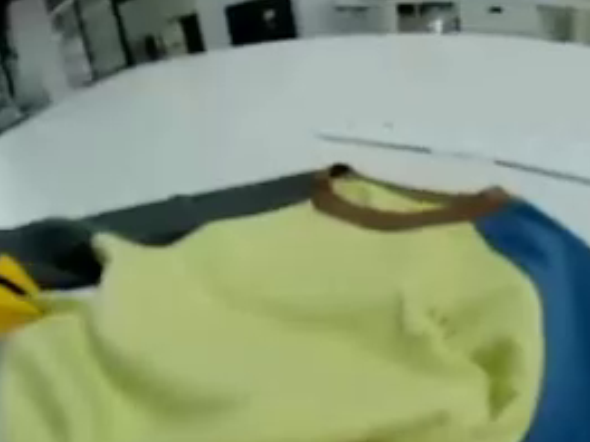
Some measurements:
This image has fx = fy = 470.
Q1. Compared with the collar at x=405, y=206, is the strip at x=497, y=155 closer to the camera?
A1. No.

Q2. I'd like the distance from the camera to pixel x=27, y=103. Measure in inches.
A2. Depth: 189.0 inches.

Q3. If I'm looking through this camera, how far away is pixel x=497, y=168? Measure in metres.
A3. Close to 0.325 metres.

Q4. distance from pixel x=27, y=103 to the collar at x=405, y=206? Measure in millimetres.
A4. My estimate is 5743 millimetres.

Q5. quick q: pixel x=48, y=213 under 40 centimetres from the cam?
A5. No.

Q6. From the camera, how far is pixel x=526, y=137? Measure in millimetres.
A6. 364 millimetres, roughly.

